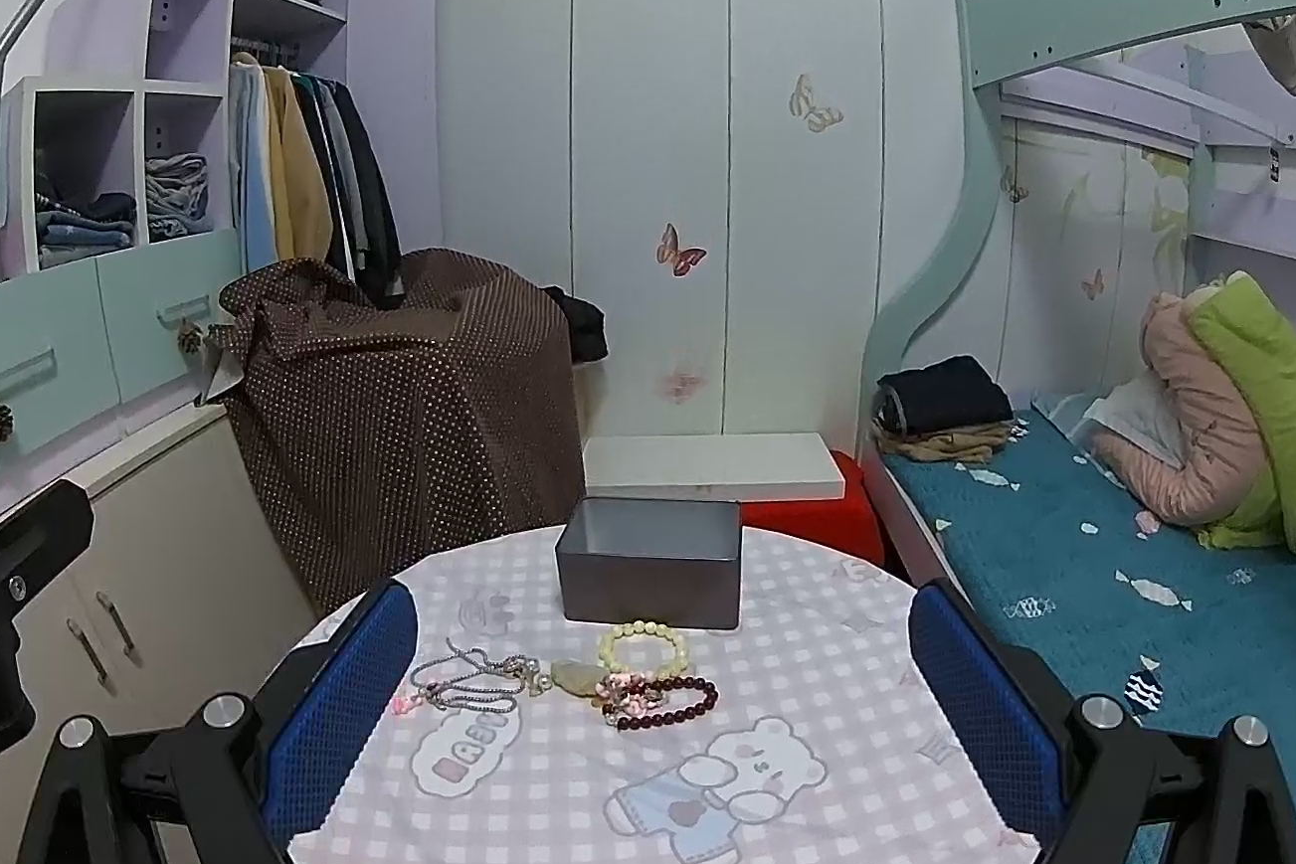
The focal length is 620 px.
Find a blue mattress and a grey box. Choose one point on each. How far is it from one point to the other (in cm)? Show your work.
Blue mattress: pixel (1046, 552), depth ~ 96.6 cm
Grey box: pixel (632, 561), depth ~ 45.4 cm
Gap in the image plane ~ 75.8 cm
Depth gap = 96.6 - 45.4 = 51.2 cm
Total distance = sqrt(gap in the image plane**2 + depth gap**2) = sqrt(75.8**2 + 51.2**2) = 91.5 cm
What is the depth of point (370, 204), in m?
1.294
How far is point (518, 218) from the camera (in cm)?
150.8
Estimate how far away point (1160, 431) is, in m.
1.067
